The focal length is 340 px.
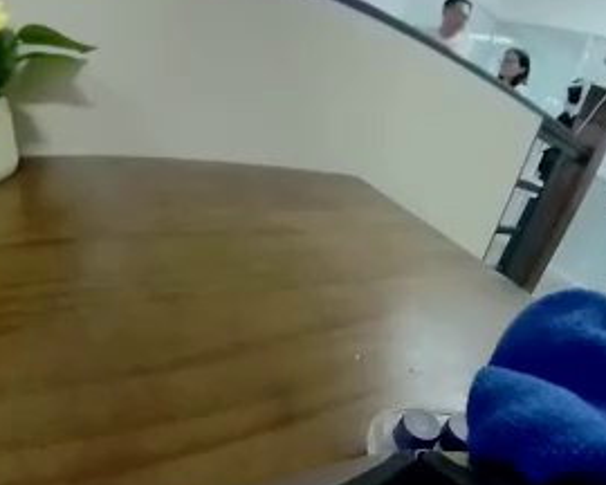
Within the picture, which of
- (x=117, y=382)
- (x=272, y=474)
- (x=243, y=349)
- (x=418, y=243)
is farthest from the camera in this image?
(x=418, y=243)

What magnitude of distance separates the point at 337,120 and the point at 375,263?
12.63 inches

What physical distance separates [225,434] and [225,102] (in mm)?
430

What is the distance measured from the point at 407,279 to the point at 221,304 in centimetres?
16.2

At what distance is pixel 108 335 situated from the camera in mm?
177

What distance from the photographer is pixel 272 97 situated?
0.49 metres

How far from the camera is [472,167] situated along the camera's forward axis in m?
0.72

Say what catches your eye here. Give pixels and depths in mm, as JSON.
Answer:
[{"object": "calculator", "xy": [418, 432], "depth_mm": 122}]

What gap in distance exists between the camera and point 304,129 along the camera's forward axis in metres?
0.53

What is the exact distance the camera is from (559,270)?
8.781 feet

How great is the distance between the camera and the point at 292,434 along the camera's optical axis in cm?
14.0

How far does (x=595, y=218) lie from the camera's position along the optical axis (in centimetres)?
233.7

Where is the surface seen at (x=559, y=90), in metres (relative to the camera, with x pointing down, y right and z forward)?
(-1.644, 2.427, 2.635)

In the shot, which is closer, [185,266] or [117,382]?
[117,382]

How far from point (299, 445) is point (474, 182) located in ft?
2.54

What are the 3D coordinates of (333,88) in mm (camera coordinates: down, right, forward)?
(-239, 38, 515)

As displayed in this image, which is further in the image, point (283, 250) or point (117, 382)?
point (283, 250)

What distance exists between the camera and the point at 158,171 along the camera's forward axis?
0.41m
